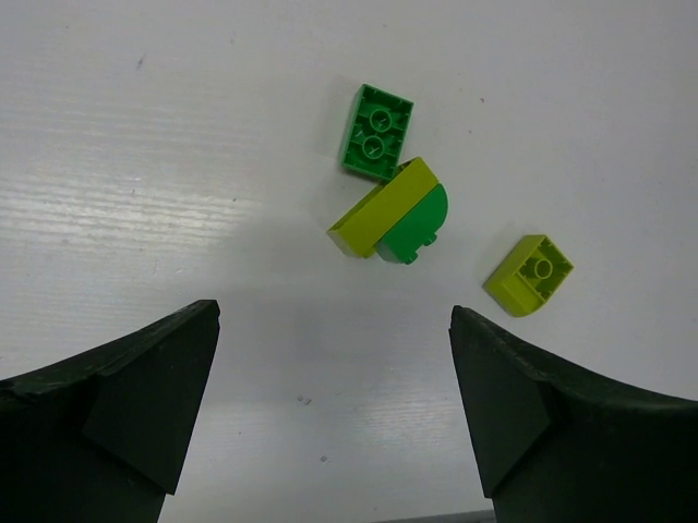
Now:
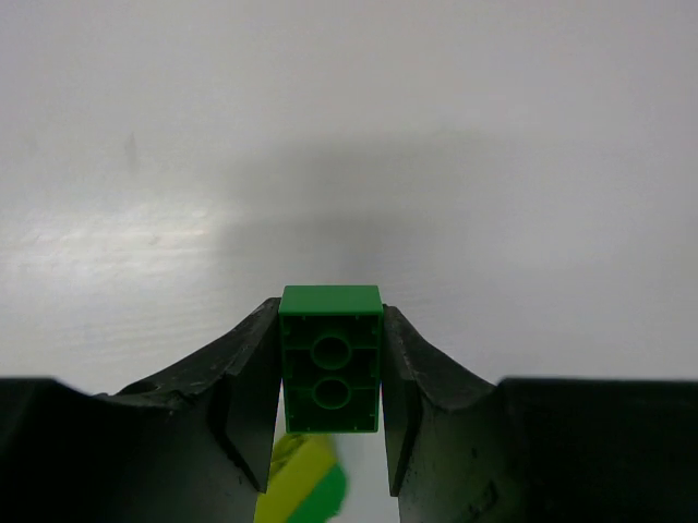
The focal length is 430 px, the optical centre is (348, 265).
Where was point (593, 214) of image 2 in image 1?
[636, 54]
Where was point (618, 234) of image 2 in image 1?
[654, 77]
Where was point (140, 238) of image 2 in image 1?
out of view
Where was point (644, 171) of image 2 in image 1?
[677, 28]
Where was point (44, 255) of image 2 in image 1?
out of view
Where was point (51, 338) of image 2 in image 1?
[190, 40]
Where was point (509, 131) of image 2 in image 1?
out of view
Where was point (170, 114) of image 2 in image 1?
out of view
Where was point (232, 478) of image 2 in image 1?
on the gripper
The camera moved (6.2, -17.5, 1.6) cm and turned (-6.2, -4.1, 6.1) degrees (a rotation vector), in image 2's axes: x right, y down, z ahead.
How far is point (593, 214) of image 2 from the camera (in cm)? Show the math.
Match in image 1: (636, 54)
Lens distortion: small
With the camera's turn undone = (636, 54) rotated by (6.2, 4.1, -6.1) degrees = (675, -57)
Disparity in y = -57 − 214 = -271 px
Pixels from centre = -57 − 265 = -322 px
Depth = (focal length × move down − pixels from centre × move ahead) ÷ disparity = (430 × (-17.5) − (-322) × 1.6) ÷ (-271) = (-7525 − (-515.2)) ÷ (-271) = -7009.8 ÷ (-271) = 25.9 cm
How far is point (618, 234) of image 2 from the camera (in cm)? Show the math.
Match in image 1: (654, 77)
Lens distortion: small
With the camera's turn undone = (654, 77) rotated by (6.2, 4.1, -6.1) degrees = (697, -32)
Disparity in y = -32 − 234 = -266 px
Pixels from centre = -32 − 265 = -297 px
Depth = (focal length × move down − pixels from centre × move ahead) ÷ disparity = (430 × (-17.5) − (-297) × 1.6) ÷ (-266) = (-7525 − (-475.2)) ÷ (-266) = -7049.8 ÷ (-266) = 26.5 cm
